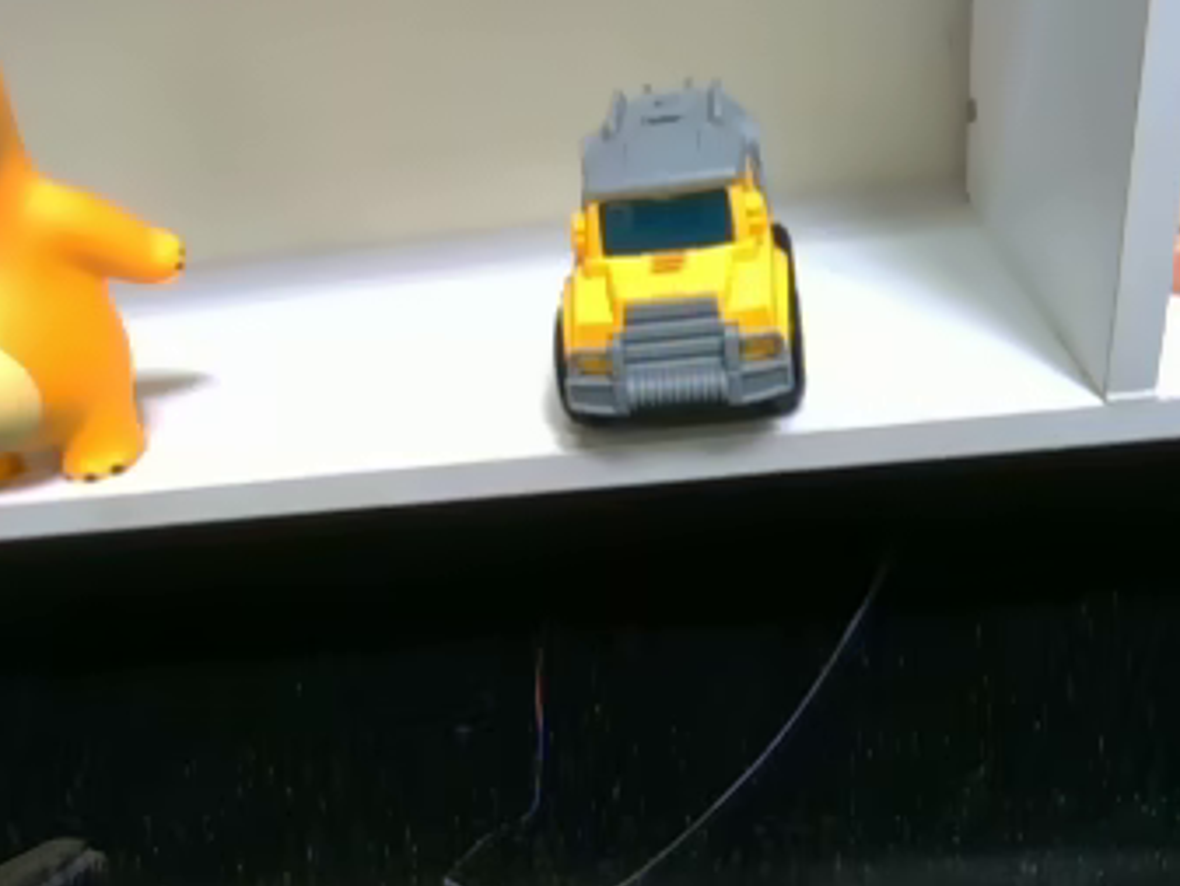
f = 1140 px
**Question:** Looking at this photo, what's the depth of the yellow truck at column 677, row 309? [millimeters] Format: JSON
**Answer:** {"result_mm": 264}

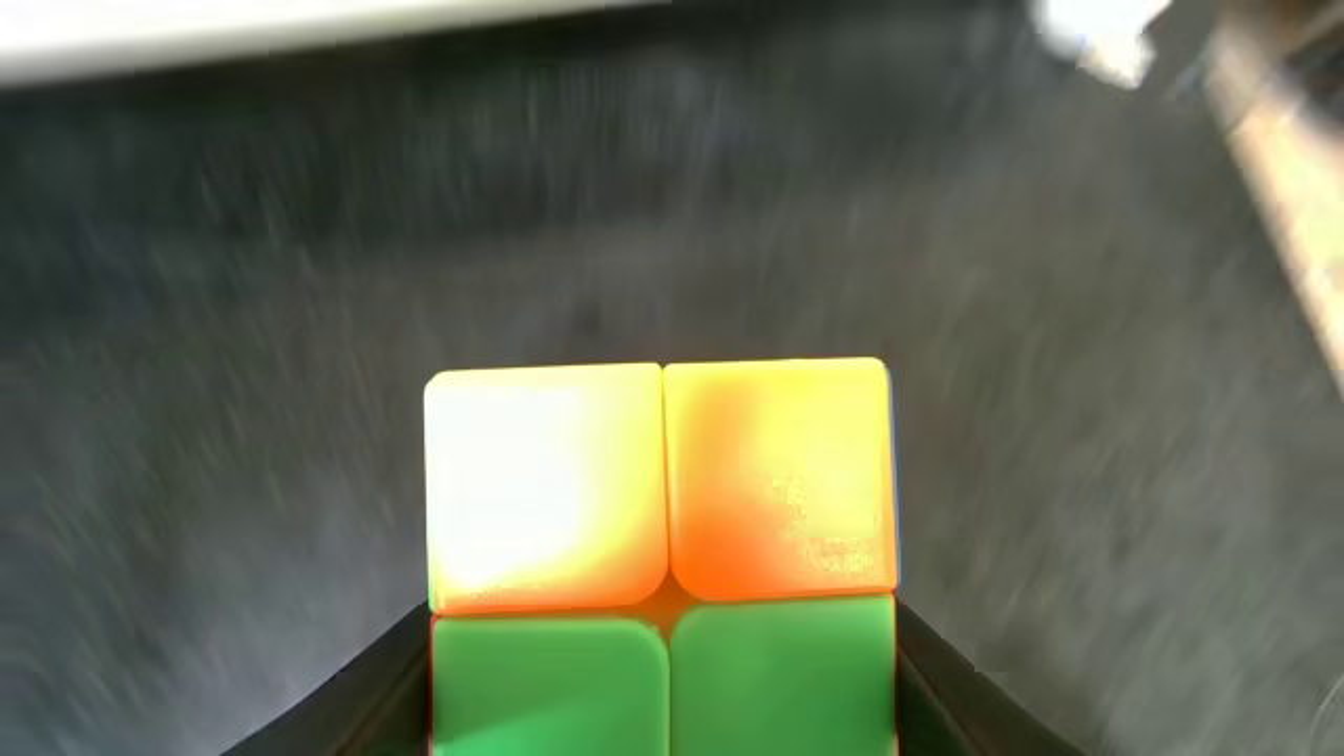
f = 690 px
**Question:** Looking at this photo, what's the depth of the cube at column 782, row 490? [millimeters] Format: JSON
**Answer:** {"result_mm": 82}

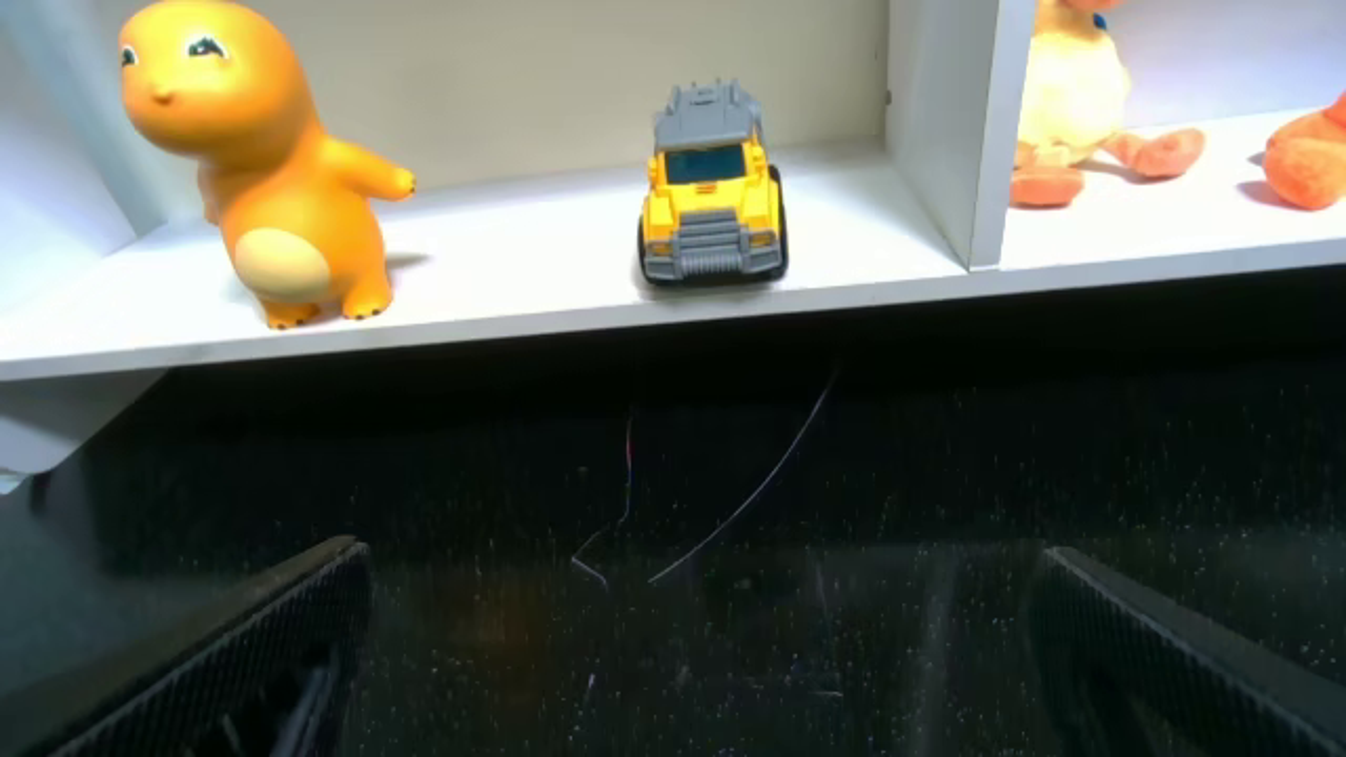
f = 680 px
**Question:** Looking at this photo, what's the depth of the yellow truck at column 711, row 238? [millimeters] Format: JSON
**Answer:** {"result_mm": 265}

